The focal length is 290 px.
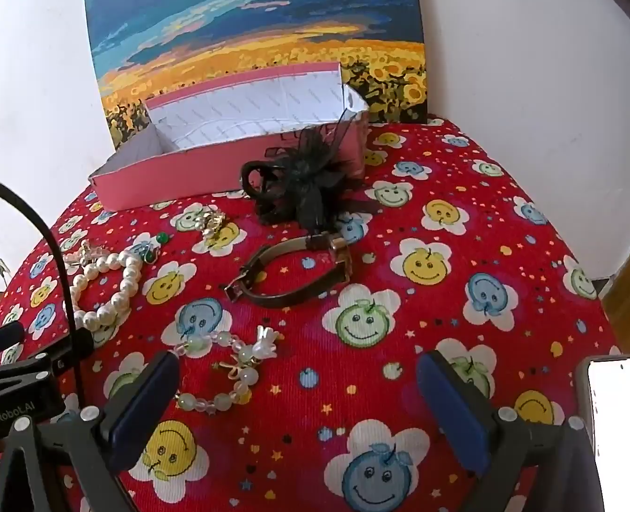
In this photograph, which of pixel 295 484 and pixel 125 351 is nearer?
pixel 295 484

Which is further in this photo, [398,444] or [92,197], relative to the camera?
[92,197]

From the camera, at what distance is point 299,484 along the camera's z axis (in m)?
0.08

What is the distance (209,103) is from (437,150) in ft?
0.97

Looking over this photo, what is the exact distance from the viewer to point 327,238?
0.576 ft

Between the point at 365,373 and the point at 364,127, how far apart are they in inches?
7.84

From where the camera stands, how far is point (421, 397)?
0.344 feet

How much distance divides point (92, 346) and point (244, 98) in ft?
1.10

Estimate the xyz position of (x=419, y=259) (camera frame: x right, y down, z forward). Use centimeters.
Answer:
(6.4, 0.2, 16.7)

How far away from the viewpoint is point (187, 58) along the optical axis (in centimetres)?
30.7

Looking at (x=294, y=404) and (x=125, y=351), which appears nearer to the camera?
(x=294, y=404)

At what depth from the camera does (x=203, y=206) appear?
0.24 metres

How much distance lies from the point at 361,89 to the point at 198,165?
0.809 ft

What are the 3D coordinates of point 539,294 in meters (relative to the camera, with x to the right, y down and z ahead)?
(0.137, 0.021, 0.134)

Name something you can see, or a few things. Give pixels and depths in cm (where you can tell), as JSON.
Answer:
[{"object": "black flower hairpiece", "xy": [301, 179], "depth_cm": 18.1}, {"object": "pale green bead bracelet", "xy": [221, 367]}, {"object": "brown strap watch", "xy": [296, 274], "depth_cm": 16.8}, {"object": "table", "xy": [507, 283], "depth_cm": 14.4}]

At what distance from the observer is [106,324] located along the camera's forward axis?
5.72 inches

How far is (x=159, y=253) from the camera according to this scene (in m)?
0.20

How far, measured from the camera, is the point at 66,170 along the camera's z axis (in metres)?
0.46
